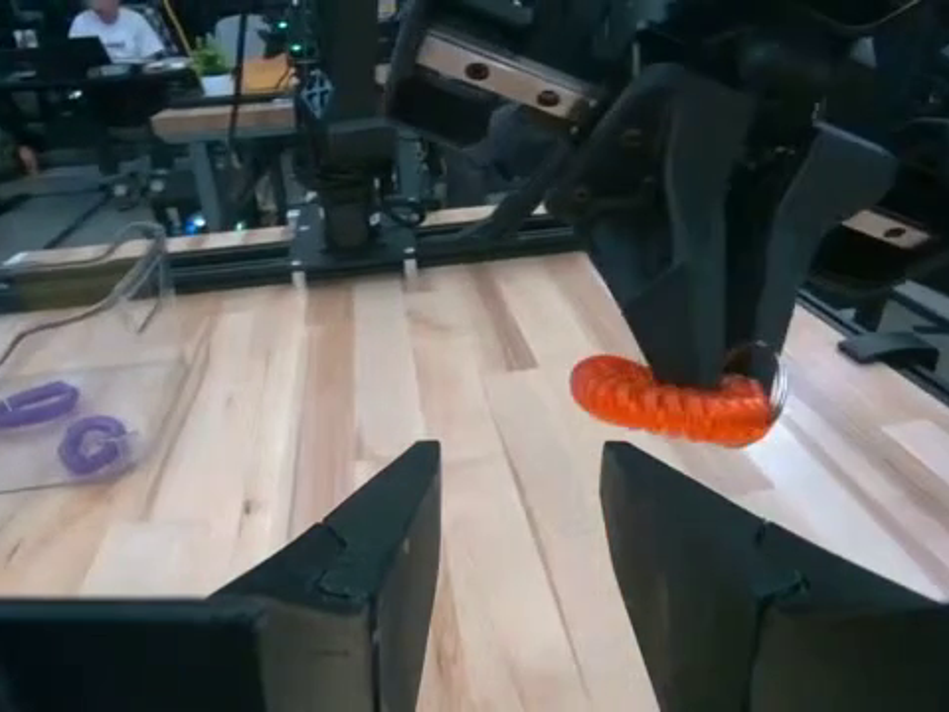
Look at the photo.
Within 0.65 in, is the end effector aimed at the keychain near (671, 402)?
No.
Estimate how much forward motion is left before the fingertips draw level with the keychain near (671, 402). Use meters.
0.041
